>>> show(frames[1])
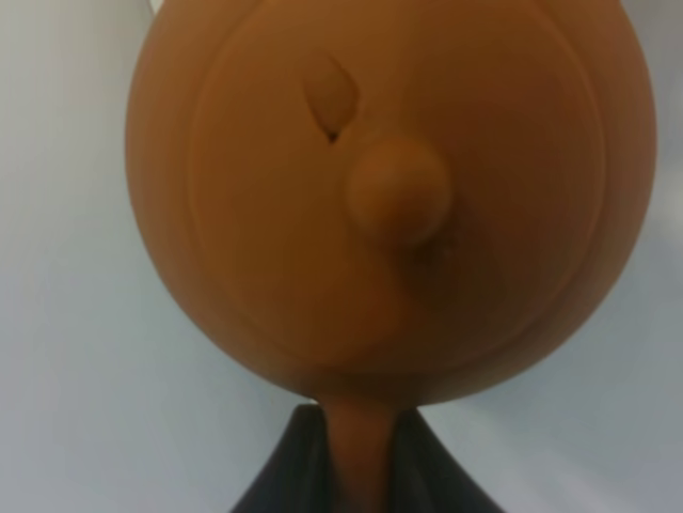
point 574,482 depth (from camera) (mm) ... 198
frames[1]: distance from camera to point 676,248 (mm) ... 150
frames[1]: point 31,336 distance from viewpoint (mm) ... 236
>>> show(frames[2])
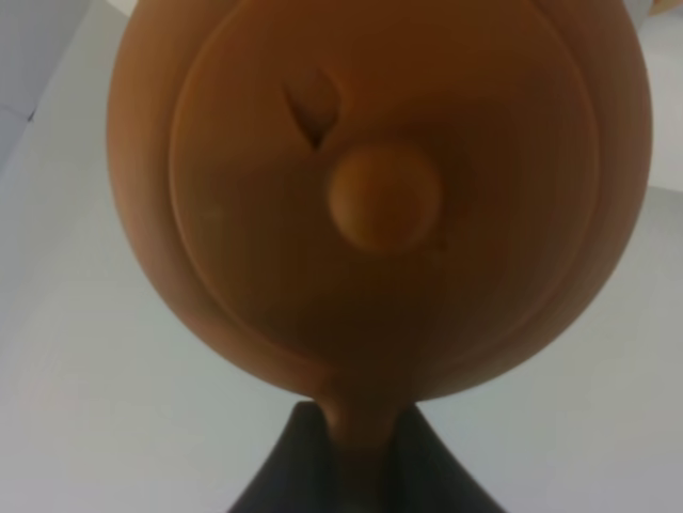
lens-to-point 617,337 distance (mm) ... 358
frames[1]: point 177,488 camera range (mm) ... 269
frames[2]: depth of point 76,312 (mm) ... 443
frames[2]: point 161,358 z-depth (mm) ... 423
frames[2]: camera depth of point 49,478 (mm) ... 460
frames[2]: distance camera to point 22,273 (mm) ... 458
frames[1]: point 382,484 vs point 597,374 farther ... point 597,374
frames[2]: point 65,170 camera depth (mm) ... 438
